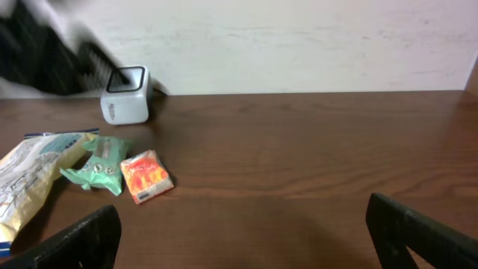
My fingers vs the green packet: how far apart, left to right?
Answer: left: 187 mm
How far is the green packet from me, looking through this camera?
Answer: 325 mm
